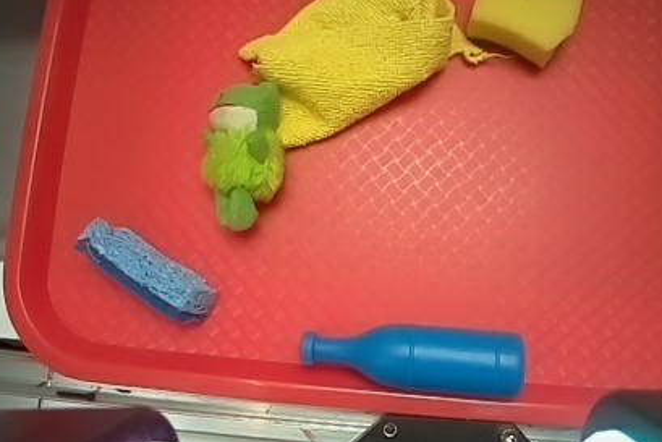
Which way, right or left, is the correct direction to pan the camera to centre the red tray near [632, 243]?
Options: left | right
-> right
Hit the red tray near [632, 243] sideways toward the nearest side edge of the frame. Which way is that, right or left?
Options: left | right
-> right
Using column numbers that increase to the right, is the column of the yellow sponge near [525, 17] the smaller number compared with the green plush toy?
Options: yes | no
-> no
If the green plush toy and the blue toy bottle near [421, 358] were packed into a tray keeping their left-to-right order from the photo, which end would the green plush toy go in, right or left?
Options: right | left
-> left
To slip past the blue sponge near [146, 269] without contact, should the gripper travel along the right or left part of the frame?
Options: right | left
-> right
Using column numbers that increase to the right, is the column of the yellow sponge near [525, 17] the bigger number compared with the blue sponge near [146, 269]?
Options: no | yes
-> yes
